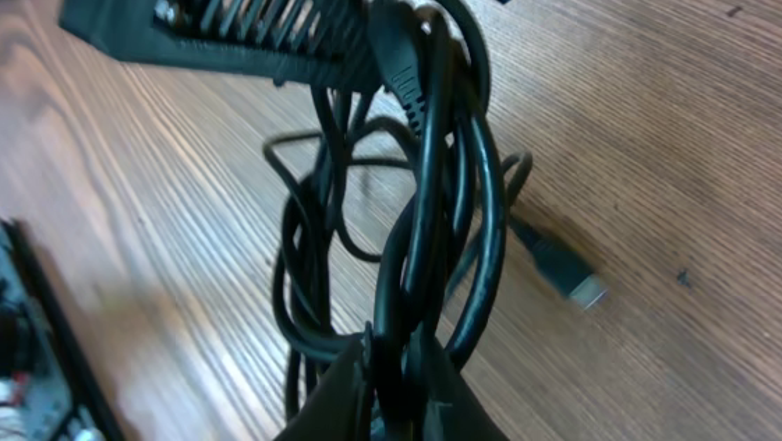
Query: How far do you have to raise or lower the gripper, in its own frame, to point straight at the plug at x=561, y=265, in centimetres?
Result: The gripper should go 6.3 centimetres down.
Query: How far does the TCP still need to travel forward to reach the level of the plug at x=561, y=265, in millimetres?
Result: I'd say 126 millimetres.
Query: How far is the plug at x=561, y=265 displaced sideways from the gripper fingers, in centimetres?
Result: Close to 8.6 centimetres right.
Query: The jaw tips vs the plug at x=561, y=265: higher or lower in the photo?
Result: In the photo, the jaw tips appear lower than the plug at x=561, y=265.
